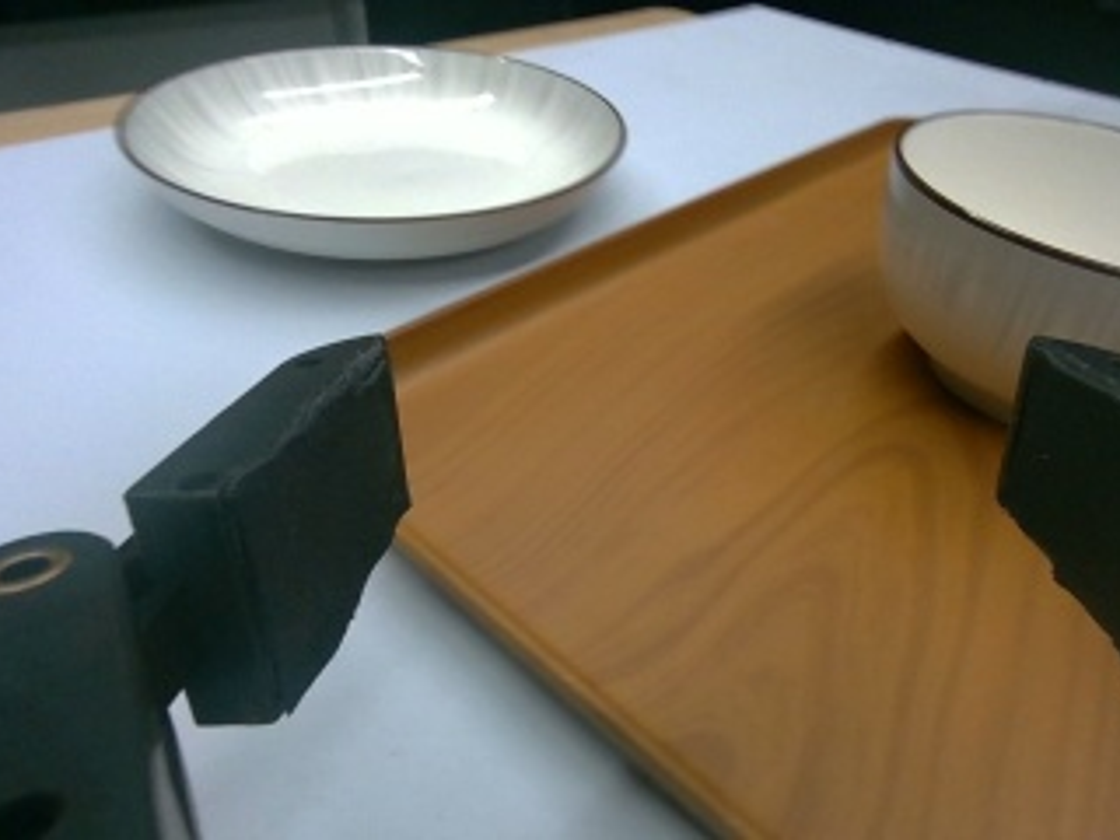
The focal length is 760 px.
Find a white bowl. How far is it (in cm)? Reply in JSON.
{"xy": [369, 152], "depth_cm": 32.6}
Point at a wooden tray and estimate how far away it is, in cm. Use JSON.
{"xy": [708, 519], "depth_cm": 17.9}
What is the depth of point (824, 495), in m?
0.189
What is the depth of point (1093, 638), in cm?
16.2
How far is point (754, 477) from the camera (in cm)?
19.2
